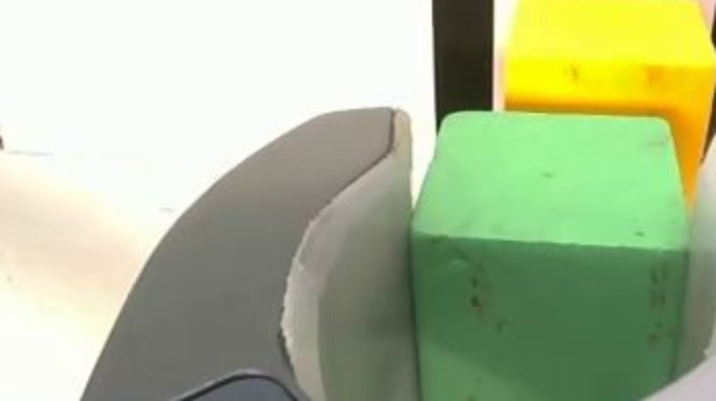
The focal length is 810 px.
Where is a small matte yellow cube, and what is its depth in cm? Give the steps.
Position in the image: (601, 56)
Endpoints: (507, 70), (710, 104)
Apparent span = √((710 − 507)² + (104 − 70)²) = 206 px
Physical span ≈ 3.9 cm
Distance from the camera = focal length × physical span ÷ apparent span = 810 × 3.9 ÷ 206 = 15.3 cm
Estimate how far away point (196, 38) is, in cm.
25.6
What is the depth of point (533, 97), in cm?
15.6
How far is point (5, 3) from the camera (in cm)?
26.2
